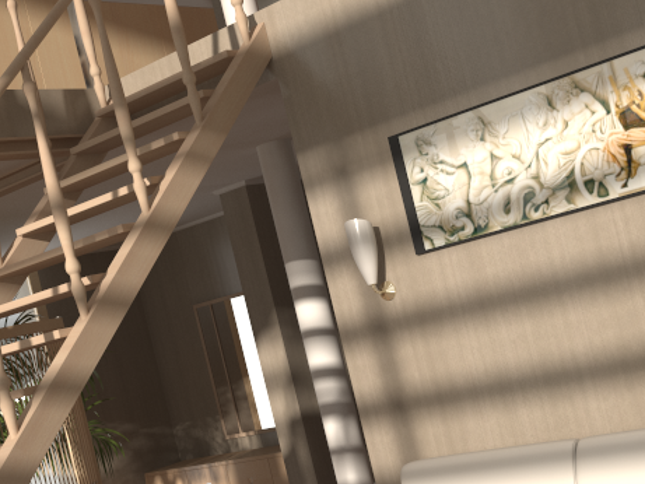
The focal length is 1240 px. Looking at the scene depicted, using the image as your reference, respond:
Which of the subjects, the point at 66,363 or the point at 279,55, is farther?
the point at 279,55

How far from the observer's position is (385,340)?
17.1 feet

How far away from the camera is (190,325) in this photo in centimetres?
1045

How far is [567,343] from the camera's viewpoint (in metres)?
4.73

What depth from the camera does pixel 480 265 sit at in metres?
4.91

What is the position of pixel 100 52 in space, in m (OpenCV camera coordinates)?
(-1.35, -1.15, 7.59)

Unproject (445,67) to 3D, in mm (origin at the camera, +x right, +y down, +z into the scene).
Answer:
(469, -665, 4933)

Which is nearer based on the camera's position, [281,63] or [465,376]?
[465,376]

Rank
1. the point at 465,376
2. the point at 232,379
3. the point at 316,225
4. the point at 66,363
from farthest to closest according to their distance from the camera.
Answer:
the point at 232,379 → the point at 316,225 → the point at 465,376 → the point at 66,363

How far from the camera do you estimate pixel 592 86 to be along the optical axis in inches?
180

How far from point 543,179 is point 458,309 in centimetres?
63

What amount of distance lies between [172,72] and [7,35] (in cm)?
171

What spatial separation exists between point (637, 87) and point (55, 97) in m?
2.71

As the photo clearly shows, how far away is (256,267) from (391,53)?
12.1 ft

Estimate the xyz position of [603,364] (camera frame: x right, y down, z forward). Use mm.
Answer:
(1029, 454, 4647)

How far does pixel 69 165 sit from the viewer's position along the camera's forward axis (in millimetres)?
5635

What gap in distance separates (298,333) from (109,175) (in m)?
3.43

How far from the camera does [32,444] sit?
3949 millimetres

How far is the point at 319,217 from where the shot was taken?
5358 millimetres

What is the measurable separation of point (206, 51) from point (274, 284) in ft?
10.3

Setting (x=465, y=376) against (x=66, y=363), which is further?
(x=465, y=376)

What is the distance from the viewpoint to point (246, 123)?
250 inches

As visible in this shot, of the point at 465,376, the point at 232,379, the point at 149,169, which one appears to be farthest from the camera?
the point at 232,379
